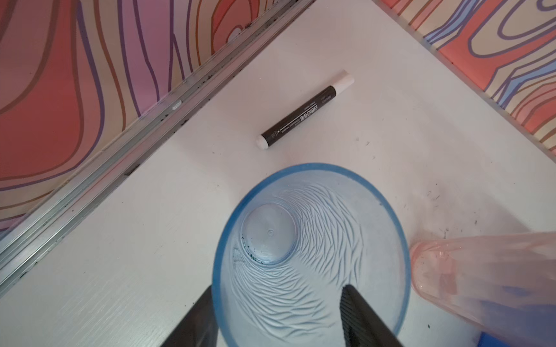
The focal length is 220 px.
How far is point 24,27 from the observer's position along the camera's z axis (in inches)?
5.75

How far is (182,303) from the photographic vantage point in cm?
19.9

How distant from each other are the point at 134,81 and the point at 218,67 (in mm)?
109

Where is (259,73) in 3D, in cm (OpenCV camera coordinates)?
(-2.2, -11.4, 26.5)

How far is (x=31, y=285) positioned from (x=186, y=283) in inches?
4.91

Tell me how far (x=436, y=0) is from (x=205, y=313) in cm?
44.2

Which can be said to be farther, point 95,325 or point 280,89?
point 280,89

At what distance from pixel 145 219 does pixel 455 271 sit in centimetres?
28.1

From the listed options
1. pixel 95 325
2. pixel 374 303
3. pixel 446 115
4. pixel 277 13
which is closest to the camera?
pixel 374 303

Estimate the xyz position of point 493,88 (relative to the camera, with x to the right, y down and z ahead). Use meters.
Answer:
(0.335, -0.124, 0.333)

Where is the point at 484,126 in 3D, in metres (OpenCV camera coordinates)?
(0.294, -0.062, 0.304)

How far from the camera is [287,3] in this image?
331mm

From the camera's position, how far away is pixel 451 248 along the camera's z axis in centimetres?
19.3

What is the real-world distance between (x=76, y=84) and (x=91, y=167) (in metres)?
0.10

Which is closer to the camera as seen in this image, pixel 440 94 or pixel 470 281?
pixel 470 281

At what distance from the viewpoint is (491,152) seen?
11.63 inches

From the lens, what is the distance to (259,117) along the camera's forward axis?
25.2 centimetres

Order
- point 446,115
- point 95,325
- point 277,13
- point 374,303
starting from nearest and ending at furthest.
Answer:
1. point 374,303
2. point 95,325
3. point 446,115
4. point 277,13

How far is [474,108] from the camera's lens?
1.014 feet

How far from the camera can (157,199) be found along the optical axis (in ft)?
0.71

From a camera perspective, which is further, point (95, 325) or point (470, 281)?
point (95, 325)

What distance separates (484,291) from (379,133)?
177mm

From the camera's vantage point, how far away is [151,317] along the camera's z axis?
19.3 centimetres
